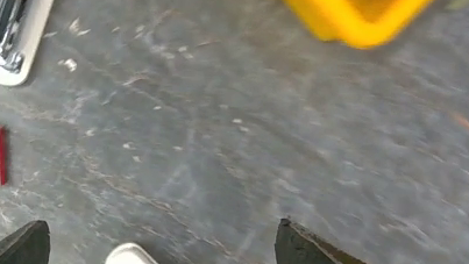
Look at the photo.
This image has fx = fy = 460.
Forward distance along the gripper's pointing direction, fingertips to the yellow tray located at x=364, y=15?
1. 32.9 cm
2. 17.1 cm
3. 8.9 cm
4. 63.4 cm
2
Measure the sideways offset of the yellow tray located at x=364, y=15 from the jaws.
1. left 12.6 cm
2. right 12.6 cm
2
